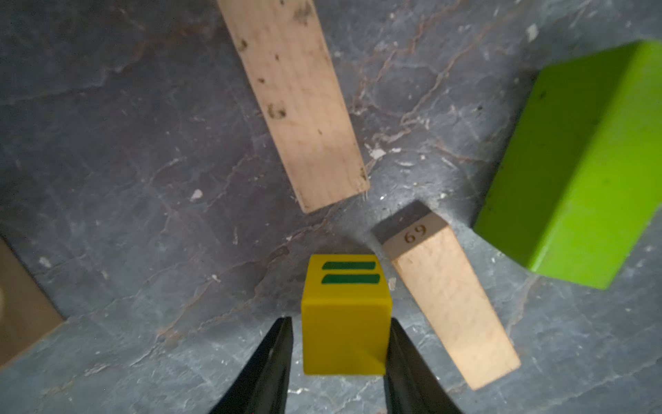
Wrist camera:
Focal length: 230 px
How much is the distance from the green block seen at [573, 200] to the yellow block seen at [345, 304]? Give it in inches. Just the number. 2.8
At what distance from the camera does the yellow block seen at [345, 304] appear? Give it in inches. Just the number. 2.8
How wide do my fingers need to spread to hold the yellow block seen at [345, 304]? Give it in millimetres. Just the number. 28
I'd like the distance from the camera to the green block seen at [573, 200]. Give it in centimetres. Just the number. 6.4
